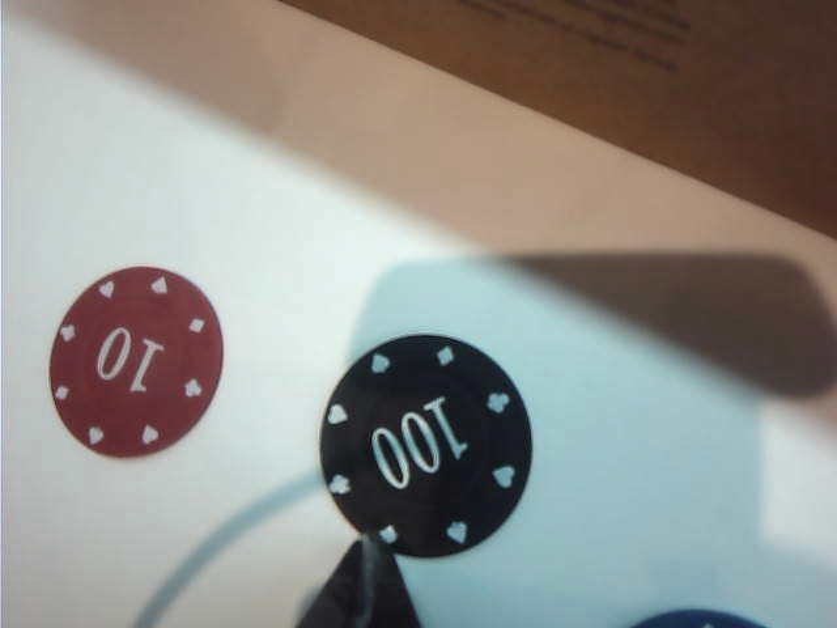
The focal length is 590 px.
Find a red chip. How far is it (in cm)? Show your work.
Position in the image: (135, 360)
Edges: (136, 267), (136, 457)
Size in the image = 457 − 267 = 190 px
Real size ≈ 3.9 cm
Distance = focal length × real size ÷ size in the image = 590 × 3.9 ÷ 190 = 12.1 cm
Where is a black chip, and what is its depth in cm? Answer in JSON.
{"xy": [427, 445], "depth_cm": 10.6}
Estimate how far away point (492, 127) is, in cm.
11.4
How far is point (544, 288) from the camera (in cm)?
10.7
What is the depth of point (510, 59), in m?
0.101
